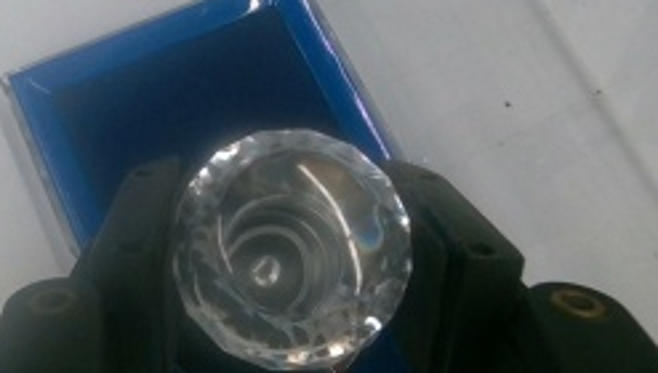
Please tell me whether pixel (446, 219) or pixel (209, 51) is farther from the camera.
pixel (209, 51)
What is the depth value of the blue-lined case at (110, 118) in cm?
~14.3 centimetres
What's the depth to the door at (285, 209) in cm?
I can't spot any door.
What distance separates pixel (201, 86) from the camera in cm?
~15.1 centimetres
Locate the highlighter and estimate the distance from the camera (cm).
I don't see the highlighter anywhere in the frame.
